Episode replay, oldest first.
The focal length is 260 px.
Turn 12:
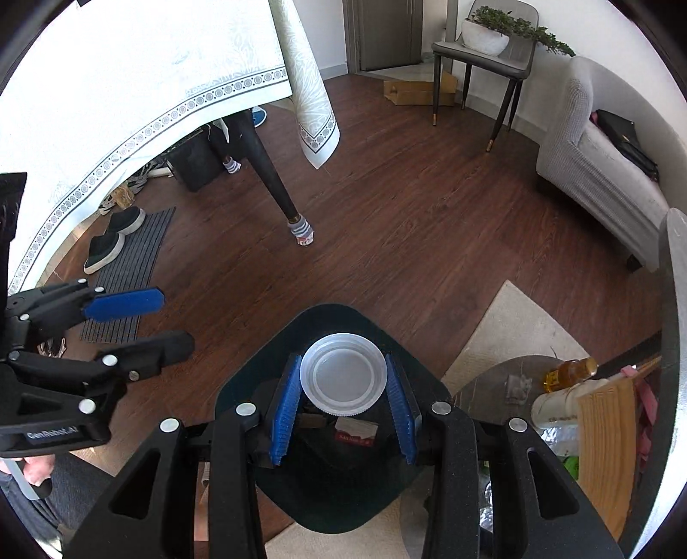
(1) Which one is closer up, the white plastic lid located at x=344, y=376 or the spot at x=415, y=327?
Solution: the white plastic lid located at x=344, y=376
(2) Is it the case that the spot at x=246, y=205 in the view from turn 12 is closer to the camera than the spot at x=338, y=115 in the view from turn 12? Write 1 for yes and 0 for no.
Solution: 1
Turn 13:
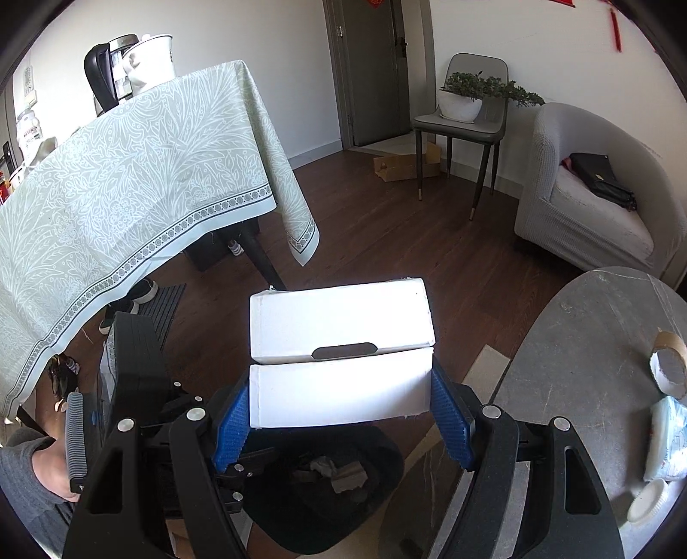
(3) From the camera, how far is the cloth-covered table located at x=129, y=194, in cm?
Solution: around 28.0 cm
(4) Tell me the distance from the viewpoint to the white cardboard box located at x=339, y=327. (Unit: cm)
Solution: around 10.3 cm
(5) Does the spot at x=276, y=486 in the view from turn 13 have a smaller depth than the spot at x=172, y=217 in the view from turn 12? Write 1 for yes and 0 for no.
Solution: 1
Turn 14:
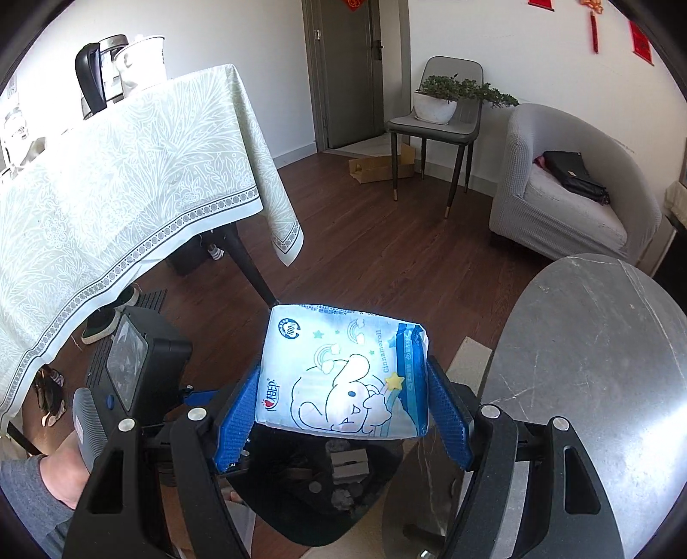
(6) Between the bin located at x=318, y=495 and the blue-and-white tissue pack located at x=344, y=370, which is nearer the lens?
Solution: the blue-and-white tissue pack
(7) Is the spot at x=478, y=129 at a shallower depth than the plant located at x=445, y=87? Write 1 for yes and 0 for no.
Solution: 0
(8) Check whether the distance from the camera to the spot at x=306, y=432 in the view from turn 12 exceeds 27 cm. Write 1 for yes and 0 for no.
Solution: 1
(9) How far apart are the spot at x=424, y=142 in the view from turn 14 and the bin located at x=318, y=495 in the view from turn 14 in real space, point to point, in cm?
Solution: around 170.4 cm
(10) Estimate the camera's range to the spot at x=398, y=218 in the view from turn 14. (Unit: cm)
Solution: around 120.8 cm
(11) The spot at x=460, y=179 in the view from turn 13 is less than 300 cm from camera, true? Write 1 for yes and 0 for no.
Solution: 1
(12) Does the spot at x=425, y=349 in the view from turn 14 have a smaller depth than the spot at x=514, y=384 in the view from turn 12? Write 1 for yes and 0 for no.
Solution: 1
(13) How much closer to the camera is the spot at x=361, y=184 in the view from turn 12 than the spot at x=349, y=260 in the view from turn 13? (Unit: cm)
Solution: 17.7 cm
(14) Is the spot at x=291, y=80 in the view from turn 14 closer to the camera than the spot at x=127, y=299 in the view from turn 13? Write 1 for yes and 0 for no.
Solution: 0
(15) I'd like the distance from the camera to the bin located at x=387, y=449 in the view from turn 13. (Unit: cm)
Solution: around 50.1 cm
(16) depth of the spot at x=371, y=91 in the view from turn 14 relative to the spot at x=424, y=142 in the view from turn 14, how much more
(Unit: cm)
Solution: around 65.6 cm
